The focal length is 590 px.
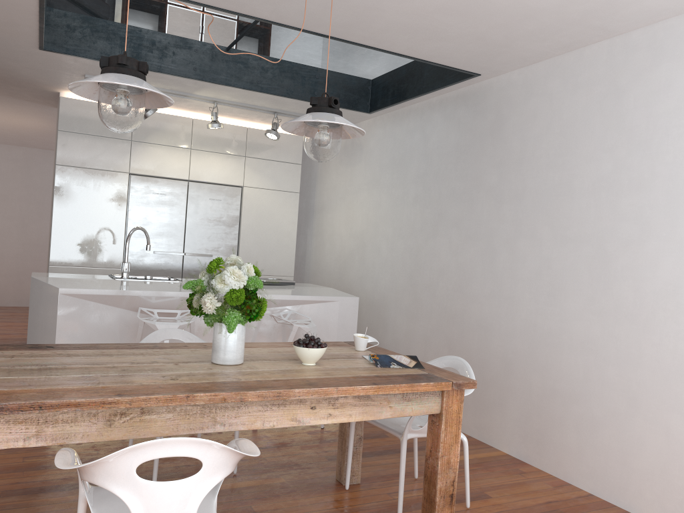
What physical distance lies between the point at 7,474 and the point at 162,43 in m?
3.18

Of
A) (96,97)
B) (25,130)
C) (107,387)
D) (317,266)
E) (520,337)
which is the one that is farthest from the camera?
(25,130)

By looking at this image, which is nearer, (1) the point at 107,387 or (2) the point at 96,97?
(1) the point at 107,387

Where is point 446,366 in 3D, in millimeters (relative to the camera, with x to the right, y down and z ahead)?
(552, 580, 3128)

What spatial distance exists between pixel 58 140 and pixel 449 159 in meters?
3.50

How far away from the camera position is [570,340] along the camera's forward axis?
3412 millimetres

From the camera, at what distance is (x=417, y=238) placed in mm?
4850

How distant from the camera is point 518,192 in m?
3.85

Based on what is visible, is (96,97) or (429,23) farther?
(429,23)

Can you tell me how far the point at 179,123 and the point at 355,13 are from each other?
10.3ft

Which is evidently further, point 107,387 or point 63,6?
point 63,6

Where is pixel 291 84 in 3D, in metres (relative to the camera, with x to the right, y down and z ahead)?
(-0.43, -1.47, 5.06)

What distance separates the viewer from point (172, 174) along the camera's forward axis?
5825mm

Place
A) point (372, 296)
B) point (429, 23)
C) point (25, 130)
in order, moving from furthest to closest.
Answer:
point (25, 130) > point (372, 296) > point (429, 23)

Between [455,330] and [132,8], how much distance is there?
3232mm

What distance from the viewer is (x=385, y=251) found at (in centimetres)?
527

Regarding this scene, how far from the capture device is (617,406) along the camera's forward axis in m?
3.11

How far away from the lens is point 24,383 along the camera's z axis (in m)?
1.88

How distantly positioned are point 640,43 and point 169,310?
3.22m

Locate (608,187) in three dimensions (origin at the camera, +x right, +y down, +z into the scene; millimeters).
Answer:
(1459, -378, 3239)

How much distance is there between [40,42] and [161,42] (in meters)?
0.87

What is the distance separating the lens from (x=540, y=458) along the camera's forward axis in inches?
140

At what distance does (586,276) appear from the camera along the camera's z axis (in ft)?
11.0
